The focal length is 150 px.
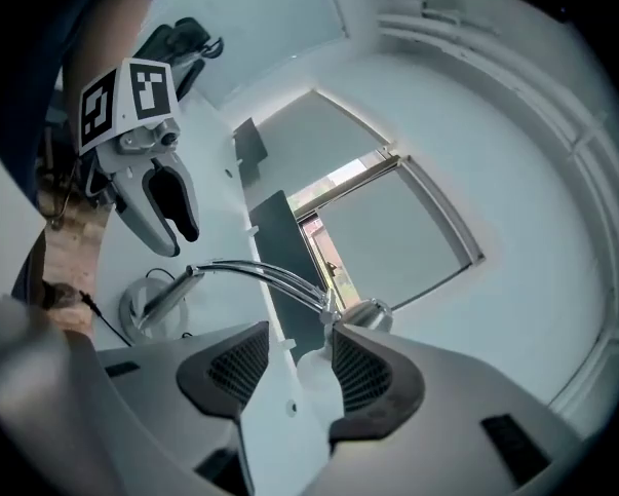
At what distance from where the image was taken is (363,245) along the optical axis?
2.676 ft

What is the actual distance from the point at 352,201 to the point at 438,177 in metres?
0.51

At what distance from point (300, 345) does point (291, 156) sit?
1.21 metres

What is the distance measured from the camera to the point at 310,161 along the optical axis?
1000 millimetres

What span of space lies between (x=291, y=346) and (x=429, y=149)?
117.4 centimetres

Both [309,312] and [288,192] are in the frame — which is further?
[288,192]

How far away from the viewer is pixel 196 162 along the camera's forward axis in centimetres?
58.1

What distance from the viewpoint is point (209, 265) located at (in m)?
0.17

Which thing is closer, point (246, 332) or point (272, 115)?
point (246, 332)

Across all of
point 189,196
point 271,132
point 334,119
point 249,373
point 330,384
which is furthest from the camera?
point 271,132

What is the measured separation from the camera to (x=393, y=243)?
76.3cm

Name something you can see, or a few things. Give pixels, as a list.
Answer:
- curved arm rods (277, 282)

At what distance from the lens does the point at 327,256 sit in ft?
3.95

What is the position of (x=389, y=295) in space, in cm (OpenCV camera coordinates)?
(40.5, 23.7, 71.8)

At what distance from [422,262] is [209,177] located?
3.758ft

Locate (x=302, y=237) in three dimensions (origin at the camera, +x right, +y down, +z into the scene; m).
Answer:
(-0.030, -0.044, 0.653)

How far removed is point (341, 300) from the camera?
3.561 feet

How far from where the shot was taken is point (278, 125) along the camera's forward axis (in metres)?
1.26
